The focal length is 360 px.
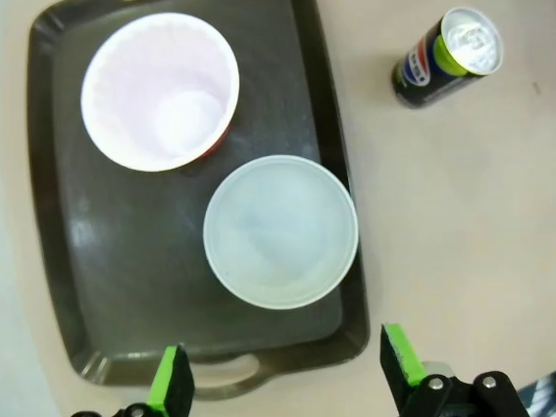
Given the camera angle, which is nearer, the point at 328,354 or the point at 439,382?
the point at 439,382

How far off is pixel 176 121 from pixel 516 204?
38.5cm

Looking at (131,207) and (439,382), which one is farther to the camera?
(131,207)

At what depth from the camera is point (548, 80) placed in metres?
0.36

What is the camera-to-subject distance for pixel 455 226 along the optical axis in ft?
1.13

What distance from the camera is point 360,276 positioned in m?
0.32

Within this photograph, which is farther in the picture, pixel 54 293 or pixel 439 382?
pixel 54 293

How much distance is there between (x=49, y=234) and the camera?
0.28 meters

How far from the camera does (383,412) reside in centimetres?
35.3

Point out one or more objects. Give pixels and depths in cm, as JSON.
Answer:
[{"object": "dark brown tray", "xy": [103, 269], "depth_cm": 29.2}]

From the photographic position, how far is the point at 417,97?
11.49 inches

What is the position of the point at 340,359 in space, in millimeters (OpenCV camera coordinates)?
(59, 139, 305)

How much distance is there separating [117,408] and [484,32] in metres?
0.46

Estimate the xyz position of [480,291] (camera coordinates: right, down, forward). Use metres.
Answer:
(0.237, 0.096, 0.361)

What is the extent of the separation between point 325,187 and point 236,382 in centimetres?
20.5

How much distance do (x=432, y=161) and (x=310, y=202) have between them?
0.477 feet

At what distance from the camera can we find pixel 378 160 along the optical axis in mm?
324

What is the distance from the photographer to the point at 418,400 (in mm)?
80
